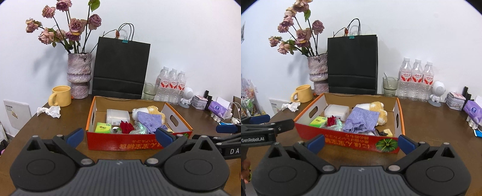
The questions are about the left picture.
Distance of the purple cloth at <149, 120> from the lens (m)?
0.38m.

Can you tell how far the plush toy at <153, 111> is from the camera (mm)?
The depth is 442mm.

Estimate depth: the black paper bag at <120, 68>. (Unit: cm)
53cm from the camera.

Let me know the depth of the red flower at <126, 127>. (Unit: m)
I'd say 0.33m.

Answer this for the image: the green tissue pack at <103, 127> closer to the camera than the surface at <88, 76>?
Yes

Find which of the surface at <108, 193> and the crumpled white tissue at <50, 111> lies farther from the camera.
The crumpled white tissue at <50, 111>, I'd say.

